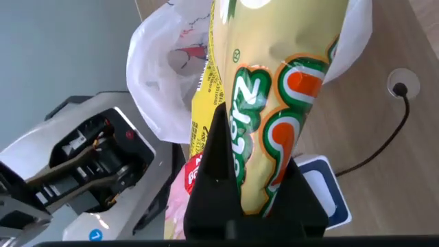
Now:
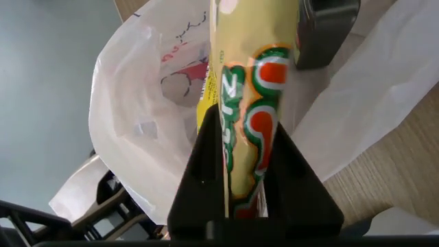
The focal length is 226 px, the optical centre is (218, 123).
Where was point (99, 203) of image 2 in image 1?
[51, 167]
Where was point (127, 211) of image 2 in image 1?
[83, 176]
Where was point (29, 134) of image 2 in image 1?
out of view
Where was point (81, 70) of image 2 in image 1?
[37, 29]
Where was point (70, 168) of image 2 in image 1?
[12, 132]
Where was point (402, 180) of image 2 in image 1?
[309, 137]
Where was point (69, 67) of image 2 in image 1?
[22, 23]
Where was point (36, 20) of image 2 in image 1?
out of view
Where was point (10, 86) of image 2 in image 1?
out of view
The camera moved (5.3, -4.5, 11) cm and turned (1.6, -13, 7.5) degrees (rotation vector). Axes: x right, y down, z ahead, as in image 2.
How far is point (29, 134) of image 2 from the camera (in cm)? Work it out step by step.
Same point in image 1: out of view, so can't triangulate
Depth by eye ≈ 124.1 cm
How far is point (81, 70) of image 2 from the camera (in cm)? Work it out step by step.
Same point in image 1: (37, 29)
Lens distortion: small
With the camera's turn undone = (37, 29) rotated by (-1.6, 13, -7.5) degrees = (102, 66)
Disparity in x = 102 − 81 = 21 px
Pixels from centre = 102 − 218 = -116 px
Depth = (focal length × move right − pixels from centre × move ahead) ÷ disparity = (226 × 5.3 − (-116) × 11) ÷ 21 = (1197.8 − (-1276)) ÷ 21 = 2473.8 ÷ 21 = 117.8 cm
